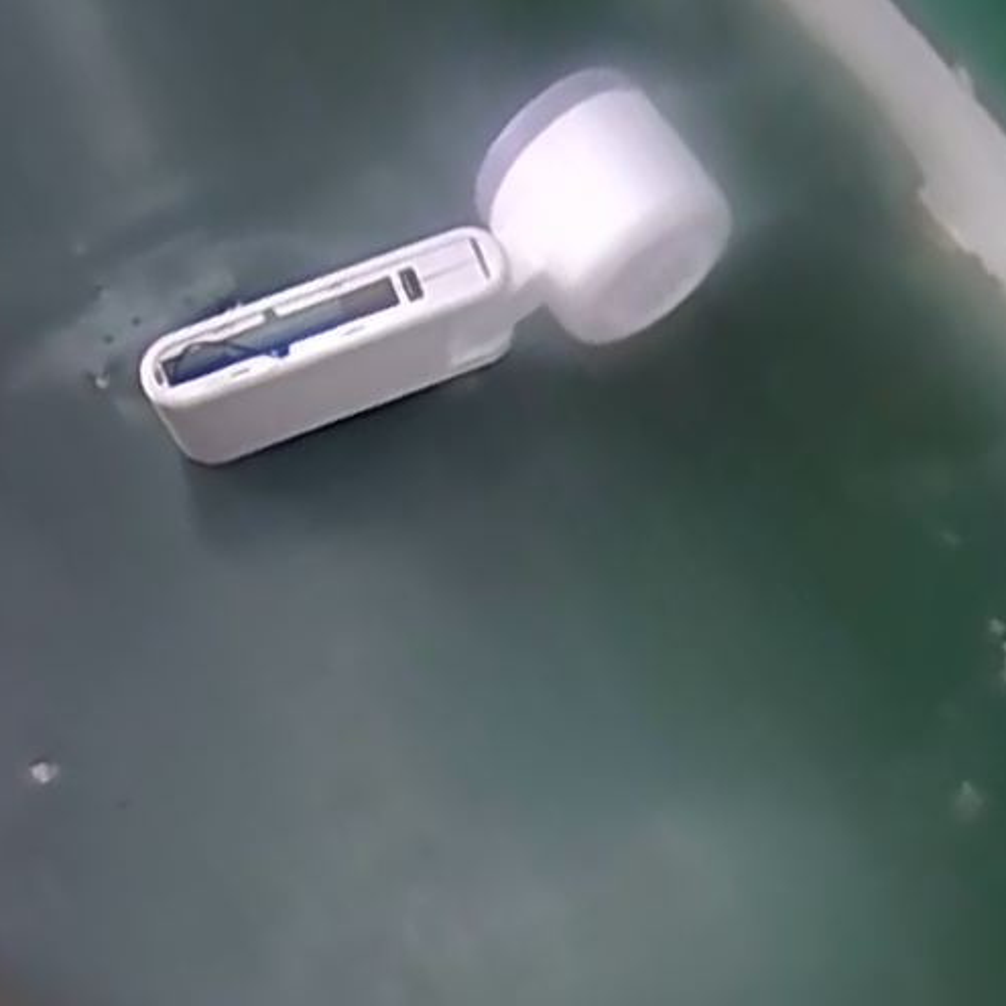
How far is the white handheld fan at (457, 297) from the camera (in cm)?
37.1
